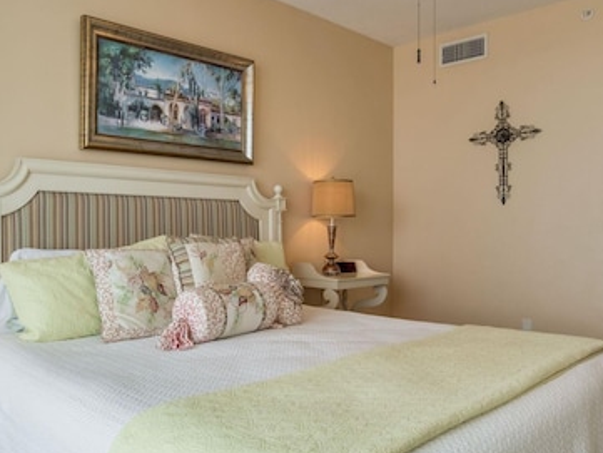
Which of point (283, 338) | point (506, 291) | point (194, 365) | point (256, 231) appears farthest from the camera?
point (506, 291)

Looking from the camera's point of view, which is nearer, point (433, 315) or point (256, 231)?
point (256, 231)

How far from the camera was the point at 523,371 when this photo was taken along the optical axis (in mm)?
1698

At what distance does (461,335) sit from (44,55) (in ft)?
7.73

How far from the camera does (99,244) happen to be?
270 cm

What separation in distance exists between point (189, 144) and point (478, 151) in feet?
7.97

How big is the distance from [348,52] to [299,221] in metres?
1.46

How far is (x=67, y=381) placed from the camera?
151 centimetres

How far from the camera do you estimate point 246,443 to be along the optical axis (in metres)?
1.08

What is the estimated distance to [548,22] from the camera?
4158mm

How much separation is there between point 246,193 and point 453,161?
6.45 ft

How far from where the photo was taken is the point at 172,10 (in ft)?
10.4

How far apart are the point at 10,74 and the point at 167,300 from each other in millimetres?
1351

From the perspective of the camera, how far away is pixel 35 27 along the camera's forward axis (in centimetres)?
256

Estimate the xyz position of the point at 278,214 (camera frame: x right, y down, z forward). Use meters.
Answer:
(-0.17, -0.08, 3.70)

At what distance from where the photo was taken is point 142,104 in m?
2.97

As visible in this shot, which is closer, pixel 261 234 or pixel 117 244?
pixel 117 244

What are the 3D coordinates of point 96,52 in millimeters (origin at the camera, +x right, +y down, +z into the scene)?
(-1079, -908, 2747)

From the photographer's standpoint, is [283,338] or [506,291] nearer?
[283,338]

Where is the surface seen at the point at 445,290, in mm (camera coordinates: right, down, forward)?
(1175, 535, 4639)

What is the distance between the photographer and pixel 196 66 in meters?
3.24

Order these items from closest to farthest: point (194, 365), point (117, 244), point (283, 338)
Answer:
point (194, 365), point (283, 338), point (117, 244)

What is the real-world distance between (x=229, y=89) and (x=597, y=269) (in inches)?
110
